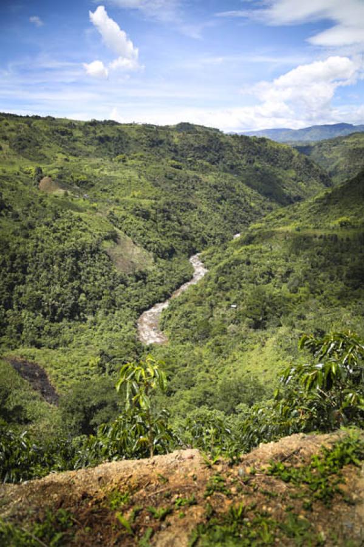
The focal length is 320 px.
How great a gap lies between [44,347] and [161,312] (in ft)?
75.8

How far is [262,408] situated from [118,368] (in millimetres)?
36497

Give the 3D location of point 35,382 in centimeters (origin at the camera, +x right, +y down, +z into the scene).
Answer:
(-1753, 1306, 3772)

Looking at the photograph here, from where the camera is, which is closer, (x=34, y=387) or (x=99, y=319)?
(x=34, y=387)

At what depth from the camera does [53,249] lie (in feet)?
200

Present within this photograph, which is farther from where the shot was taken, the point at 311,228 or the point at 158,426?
the point at 311,228

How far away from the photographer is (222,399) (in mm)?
29828

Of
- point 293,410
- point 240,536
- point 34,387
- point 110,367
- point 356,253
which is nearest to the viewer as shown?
point 240,536

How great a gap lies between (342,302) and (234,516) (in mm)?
42191

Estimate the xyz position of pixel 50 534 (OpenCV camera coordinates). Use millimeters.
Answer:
(-1837, 3653, 4410)

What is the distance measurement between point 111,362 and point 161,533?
4177 cm

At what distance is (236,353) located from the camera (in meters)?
40.9

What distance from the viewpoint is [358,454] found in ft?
17.1

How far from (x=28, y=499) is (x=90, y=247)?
63568mm

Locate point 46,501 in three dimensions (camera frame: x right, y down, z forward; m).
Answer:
(-2.24, 3.76, 5.21)

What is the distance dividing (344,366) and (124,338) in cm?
4767

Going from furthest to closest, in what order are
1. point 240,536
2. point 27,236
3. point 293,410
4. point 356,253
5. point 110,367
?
point 27,236 → point 356,253 → point 110,367 → point 293,410 → point 240,536

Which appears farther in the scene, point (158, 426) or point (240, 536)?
point (158, 426)

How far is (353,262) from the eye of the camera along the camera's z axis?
49.6m

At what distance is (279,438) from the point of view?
6375mm

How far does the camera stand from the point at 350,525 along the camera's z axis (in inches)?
167

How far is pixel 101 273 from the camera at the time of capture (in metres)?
65.0

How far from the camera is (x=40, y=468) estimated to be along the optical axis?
730 centimetres
